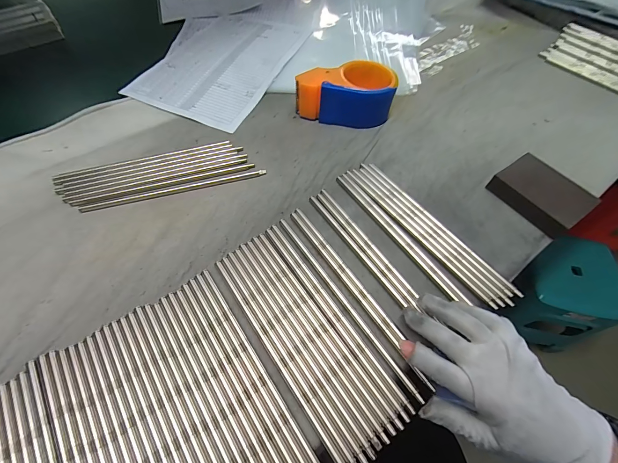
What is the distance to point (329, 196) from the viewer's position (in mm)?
367

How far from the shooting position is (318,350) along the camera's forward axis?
0.274 meters

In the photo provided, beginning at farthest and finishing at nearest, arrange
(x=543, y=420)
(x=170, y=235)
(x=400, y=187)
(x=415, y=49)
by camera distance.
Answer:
(x=415, y=49), (x=400, y=187), (x=170, y=235), (x=543, y=420)

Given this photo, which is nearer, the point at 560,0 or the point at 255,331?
the point at 255,331

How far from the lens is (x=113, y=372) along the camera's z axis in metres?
0.265

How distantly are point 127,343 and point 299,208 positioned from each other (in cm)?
22.3

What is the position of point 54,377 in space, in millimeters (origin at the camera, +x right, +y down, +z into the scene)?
(-227, 130, 263)

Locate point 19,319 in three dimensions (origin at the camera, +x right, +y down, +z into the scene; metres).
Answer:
(-0.283, 0.086, 0.288)

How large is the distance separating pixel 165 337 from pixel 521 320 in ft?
3.284

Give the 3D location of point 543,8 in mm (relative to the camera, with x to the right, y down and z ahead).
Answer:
(458, -436, 576)

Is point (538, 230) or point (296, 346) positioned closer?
point (296, 346)

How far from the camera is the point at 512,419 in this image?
0.216m

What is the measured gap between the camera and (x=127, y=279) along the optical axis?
312mm

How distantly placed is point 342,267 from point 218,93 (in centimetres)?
35.5

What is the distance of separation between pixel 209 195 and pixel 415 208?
0.254 metres

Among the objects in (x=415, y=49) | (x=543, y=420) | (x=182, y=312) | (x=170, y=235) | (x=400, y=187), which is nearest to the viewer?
(x=543, y=420)

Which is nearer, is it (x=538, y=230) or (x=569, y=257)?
(x=538, y=230)

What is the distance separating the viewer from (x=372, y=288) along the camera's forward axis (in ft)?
1.016

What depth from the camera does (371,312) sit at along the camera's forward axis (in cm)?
29.2

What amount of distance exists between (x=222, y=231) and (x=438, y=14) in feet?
2.119

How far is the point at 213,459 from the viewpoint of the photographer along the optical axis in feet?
0.761

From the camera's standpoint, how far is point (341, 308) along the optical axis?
29.4cm

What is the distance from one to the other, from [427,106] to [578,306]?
742mm
